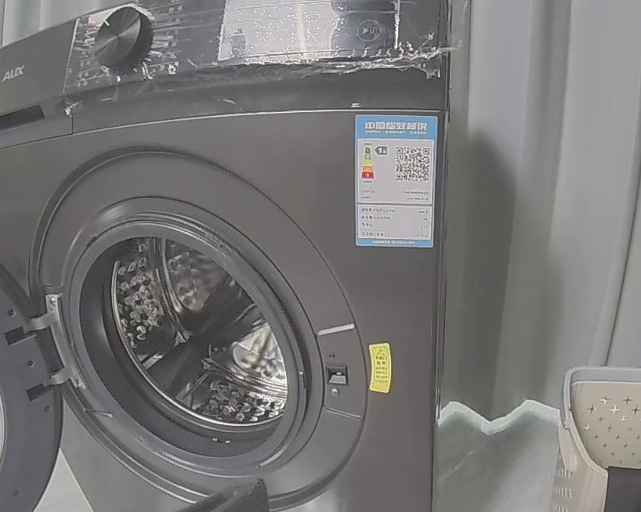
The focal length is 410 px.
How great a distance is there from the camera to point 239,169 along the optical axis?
1.241ft

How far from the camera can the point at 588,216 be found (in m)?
0.782

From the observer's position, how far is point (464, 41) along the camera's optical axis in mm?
784

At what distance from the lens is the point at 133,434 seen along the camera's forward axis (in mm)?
542

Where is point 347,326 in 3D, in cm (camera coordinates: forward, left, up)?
(39.2, -2.5, -6.7)

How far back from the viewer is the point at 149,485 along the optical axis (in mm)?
557

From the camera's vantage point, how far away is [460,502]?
0.720 metres

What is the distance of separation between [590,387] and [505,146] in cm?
51.8

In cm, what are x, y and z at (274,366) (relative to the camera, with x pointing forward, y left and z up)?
(74.5, 8.8, -19.9)

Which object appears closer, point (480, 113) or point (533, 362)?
point (480, 113)

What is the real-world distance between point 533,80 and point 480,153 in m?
0.196

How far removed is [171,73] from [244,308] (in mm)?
479

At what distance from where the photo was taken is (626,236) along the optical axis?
0.735 meters

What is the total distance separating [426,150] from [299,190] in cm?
11.5

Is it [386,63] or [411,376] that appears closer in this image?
[386,63]

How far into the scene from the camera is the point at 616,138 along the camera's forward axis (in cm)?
70.1

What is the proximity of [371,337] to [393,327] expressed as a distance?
25 millimetres

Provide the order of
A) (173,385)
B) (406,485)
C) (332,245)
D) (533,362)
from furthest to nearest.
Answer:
(533,362) → (173,385) → (406,485) → (332,245)

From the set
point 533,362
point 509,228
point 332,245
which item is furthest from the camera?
point 533,362

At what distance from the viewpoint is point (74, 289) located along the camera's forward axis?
0.493 meters

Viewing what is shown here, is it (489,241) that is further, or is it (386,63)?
(489,241)

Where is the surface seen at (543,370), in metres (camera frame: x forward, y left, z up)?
(0.935, -0.575, -0.307)

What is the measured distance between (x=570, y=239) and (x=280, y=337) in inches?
29.47
